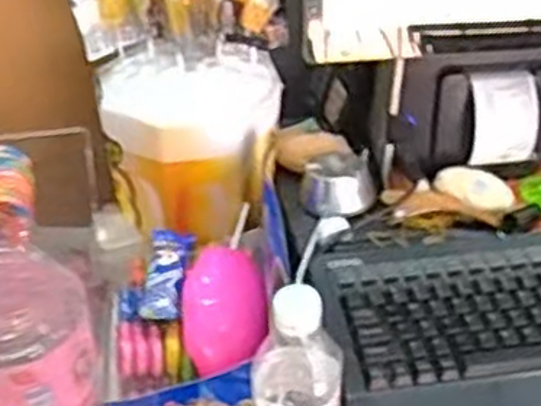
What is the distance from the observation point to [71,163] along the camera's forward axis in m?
1.042

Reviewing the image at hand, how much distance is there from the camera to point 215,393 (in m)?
0.825

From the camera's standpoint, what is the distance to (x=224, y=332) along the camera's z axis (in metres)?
0.793

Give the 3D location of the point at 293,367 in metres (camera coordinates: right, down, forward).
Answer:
(0.017, 0.119, 0.669)

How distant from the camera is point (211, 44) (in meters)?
0.860

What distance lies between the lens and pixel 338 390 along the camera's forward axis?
0.689 meters

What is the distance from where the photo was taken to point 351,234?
2.751ft

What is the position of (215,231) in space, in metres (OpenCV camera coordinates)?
(-0.052, 0.027, 0.888)

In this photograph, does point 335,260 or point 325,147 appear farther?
point 325,147

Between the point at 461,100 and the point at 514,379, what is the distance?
270mm

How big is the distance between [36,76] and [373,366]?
480 millimetres

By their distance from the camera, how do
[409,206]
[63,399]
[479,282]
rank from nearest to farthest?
[63,399]
[479,282]
[409,206]

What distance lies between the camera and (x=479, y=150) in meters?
0.868

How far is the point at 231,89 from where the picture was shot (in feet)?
2.848

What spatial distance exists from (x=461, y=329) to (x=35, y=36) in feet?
1.682

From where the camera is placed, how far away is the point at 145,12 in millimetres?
829

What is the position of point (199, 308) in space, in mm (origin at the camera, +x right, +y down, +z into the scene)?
(-61, 90, 791)

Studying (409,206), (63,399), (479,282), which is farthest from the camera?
(409,206)

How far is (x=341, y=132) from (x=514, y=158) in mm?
189

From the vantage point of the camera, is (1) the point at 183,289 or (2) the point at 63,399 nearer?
(2) the point at 63,399

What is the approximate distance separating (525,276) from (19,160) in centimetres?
48.9

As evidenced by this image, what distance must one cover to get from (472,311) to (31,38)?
1.677 feet

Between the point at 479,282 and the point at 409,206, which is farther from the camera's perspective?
the point at 409,206
